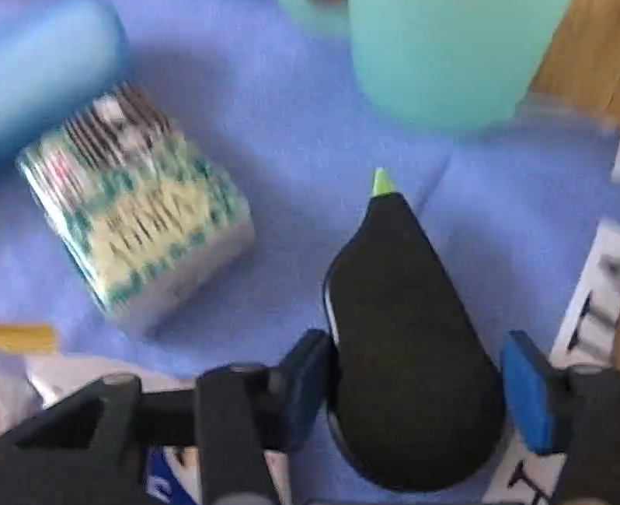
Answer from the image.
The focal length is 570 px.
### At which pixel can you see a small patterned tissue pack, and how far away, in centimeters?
x=141, y=213, 16.2 centimetres

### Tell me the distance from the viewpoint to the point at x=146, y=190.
about 16.5 centimetres

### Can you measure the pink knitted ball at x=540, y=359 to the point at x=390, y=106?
I can't find the pink knitted ball in this picture.

